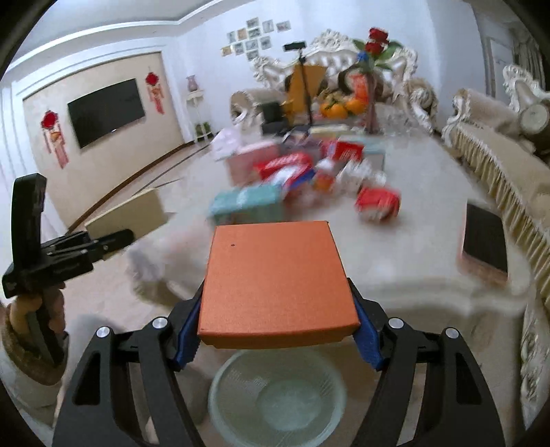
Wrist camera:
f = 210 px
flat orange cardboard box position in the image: (275,279)
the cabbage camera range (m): No cabbage in this image
